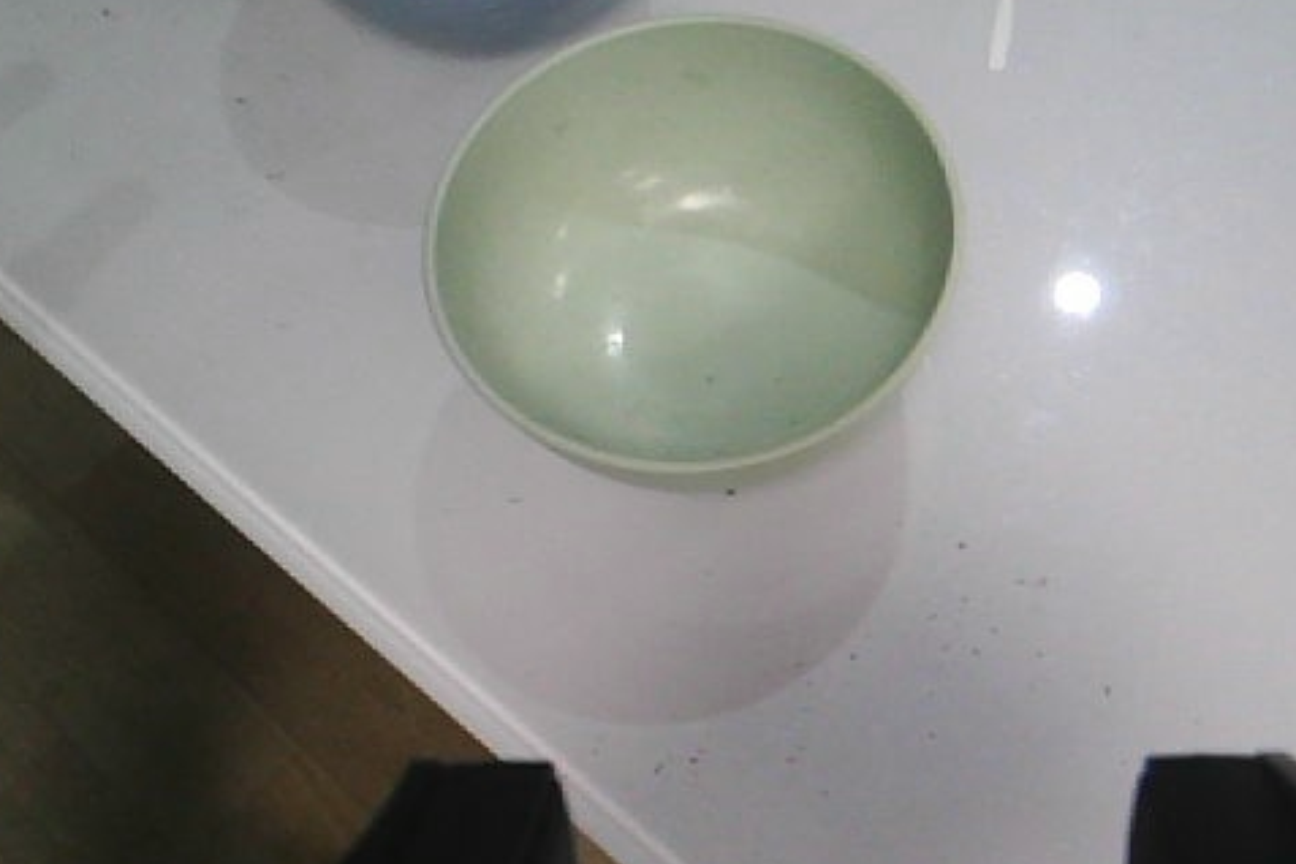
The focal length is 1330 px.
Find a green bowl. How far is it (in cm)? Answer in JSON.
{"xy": [694, 245], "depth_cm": 38.2}
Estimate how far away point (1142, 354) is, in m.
0.39
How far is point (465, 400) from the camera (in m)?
0.38
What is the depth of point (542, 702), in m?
0.35
